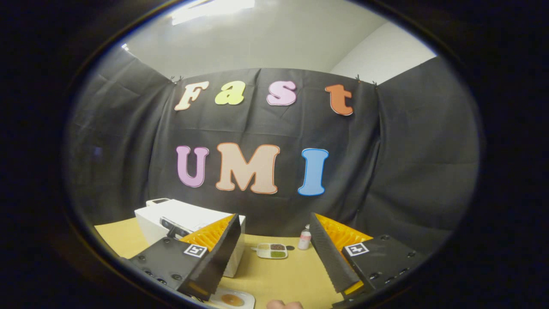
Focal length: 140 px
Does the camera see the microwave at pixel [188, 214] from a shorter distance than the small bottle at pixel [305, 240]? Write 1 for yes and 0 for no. 1
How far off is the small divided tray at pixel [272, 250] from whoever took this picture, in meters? 0.556
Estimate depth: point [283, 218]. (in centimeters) 73.7
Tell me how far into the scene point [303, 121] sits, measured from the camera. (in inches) 30.7
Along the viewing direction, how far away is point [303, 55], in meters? 1.484
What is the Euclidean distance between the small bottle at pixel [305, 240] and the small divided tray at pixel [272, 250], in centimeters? 18.2
